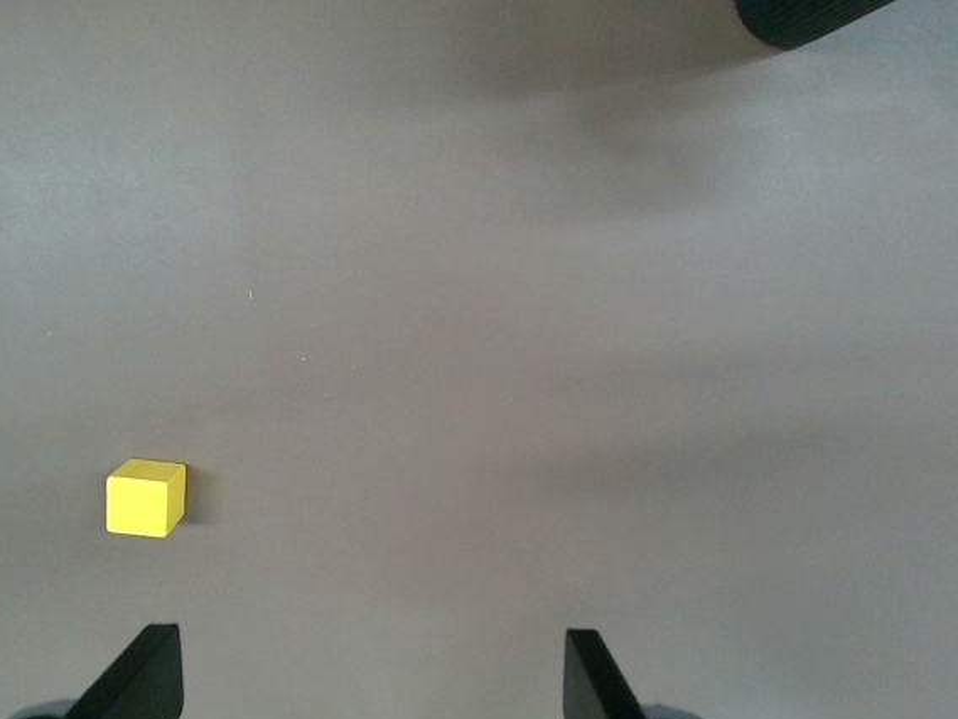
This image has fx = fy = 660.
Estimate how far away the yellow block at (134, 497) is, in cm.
53.3
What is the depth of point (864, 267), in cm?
55.1
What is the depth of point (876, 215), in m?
0.541
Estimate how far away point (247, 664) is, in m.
0.626
